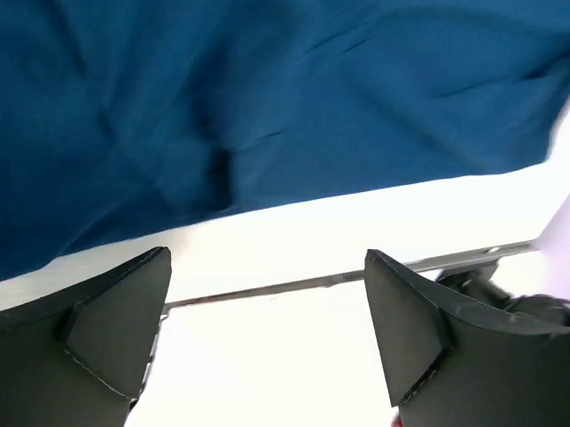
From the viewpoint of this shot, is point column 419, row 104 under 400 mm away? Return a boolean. true
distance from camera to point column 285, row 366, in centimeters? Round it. Point column 285, row 366 lies at roughly 37 cm from the camera.
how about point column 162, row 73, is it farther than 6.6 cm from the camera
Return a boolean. true
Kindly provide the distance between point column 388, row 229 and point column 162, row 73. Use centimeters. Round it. Point column 388, row 229 and point column 162, row 73 sit about 27 cm from each other.
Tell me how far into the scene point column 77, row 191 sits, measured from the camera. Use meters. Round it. The distance from the camera to point column 77, row 191 is 0.16 m.
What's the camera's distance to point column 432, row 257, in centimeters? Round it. From the lens, point column 432, row 257 is about 45 cm away.
